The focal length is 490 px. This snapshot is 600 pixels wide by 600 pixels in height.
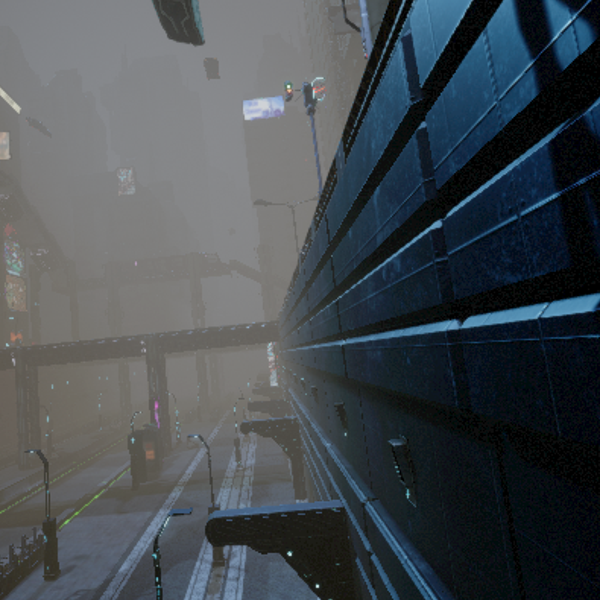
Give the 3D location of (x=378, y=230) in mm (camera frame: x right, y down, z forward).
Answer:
(970, -903, 6421)

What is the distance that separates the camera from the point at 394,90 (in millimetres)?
5192

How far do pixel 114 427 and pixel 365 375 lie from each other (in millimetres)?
70141

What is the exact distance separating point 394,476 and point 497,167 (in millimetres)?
5746

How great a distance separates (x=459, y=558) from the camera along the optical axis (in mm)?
5533

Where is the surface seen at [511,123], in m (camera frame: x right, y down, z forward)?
(1.26, -1.07, 3.14)

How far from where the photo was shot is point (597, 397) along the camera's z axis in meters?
2.66

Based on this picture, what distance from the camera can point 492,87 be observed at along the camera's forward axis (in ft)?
10.7

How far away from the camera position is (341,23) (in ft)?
157

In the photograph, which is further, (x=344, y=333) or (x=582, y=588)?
(x=344, y=333)

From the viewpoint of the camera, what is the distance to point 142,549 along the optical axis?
23634 millimetres

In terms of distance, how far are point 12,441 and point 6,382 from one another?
8.74 metres

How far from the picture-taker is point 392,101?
5280mm

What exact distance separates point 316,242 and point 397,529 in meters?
6.86

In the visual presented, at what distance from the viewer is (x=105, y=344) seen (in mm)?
46435

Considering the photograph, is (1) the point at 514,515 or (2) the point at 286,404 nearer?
(1) the point at 514,515

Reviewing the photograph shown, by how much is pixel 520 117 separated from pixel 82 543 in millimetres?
29010

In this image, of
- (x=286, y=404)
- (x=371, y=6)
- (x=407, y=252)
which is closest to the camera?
(x=407, y=252)

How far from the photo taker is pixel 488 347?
377 cm

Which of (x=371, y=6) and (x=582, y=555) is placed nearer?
(x=582, y=555)

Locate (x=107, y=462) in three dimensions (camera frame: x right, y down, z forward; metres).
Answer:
(-21.48, 17.97, 51.65)

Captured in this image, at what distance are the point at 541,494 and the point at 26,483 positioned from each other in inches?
1912

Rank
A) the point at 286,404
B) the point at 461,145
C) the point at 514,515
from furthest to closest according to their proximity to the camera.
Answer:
1. the point at 286,404
2. the point at 514,515
3. the point at 461,145
